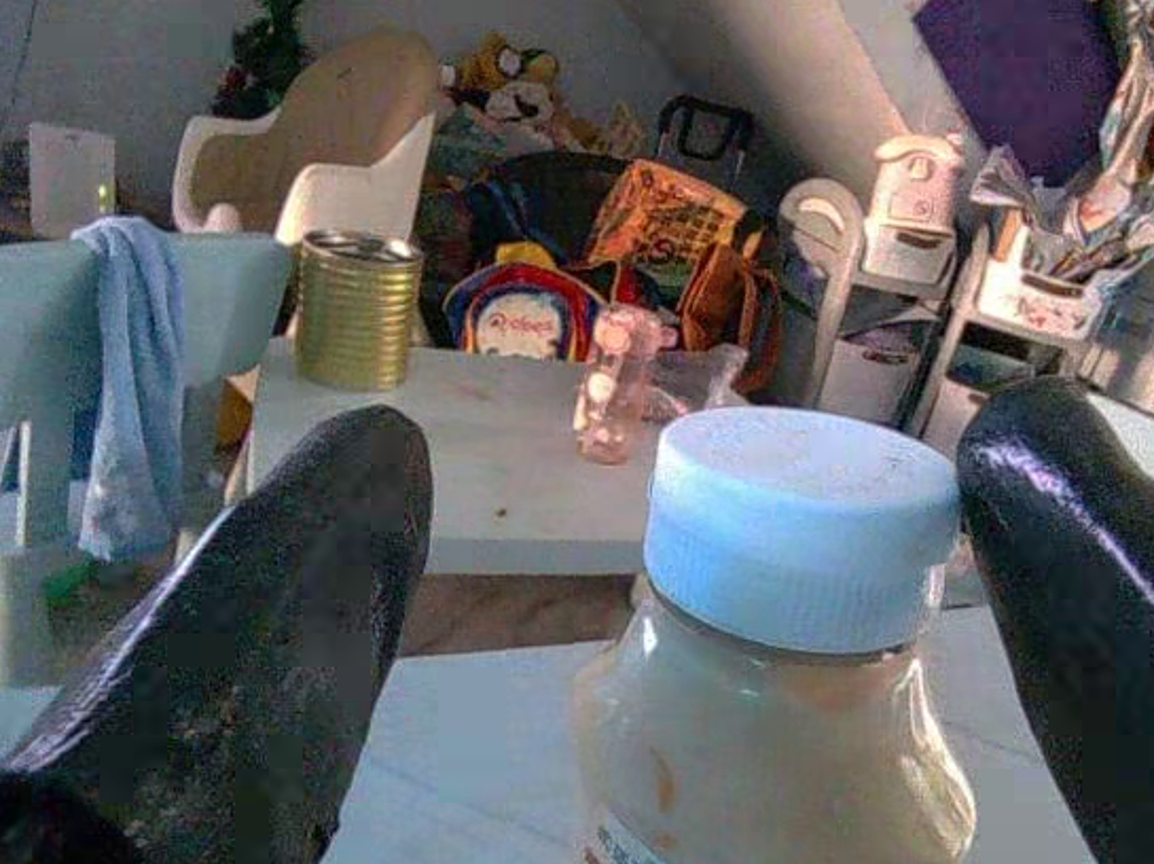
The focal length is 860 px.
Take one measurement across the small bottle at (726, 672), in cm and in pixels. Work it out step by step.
Physical span ≈ 4.1 cm
Endpoints: (583, 672), (924, 672)
Span in pixels = 924 - 583 = 341 px
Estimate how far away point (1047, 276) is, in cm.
144.4
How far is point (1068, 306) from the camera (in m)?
1.456
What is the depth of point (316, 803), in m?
0.071
